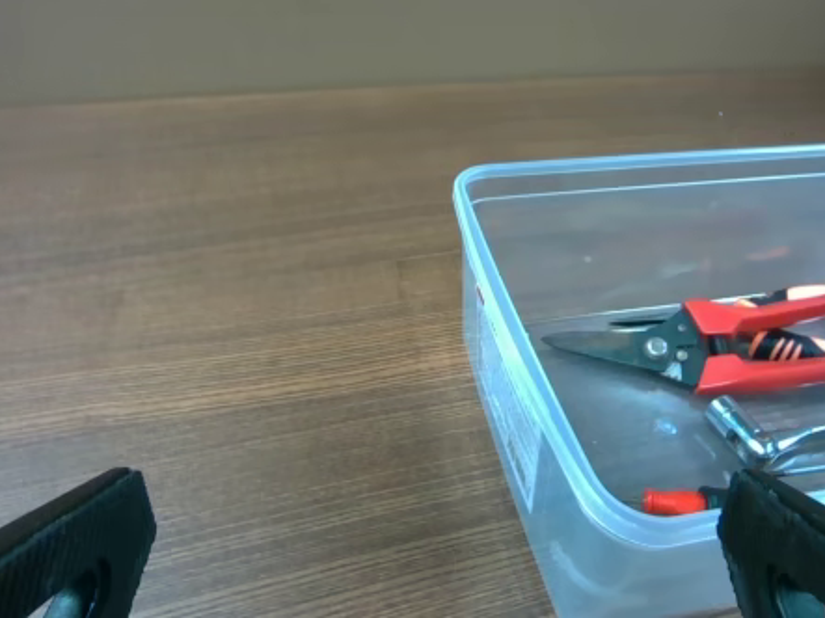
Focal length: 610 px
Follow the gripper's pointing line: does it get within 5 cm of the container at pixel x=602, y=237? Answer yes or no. no
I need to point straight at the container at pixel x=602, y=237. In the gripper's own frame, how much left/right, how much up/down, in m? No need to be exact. right 0.09 / down 0.05
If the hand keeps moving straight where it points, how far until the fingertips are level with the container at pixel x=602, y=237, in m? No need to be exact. 0.23
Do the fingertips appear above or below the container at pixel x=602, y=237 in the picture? below
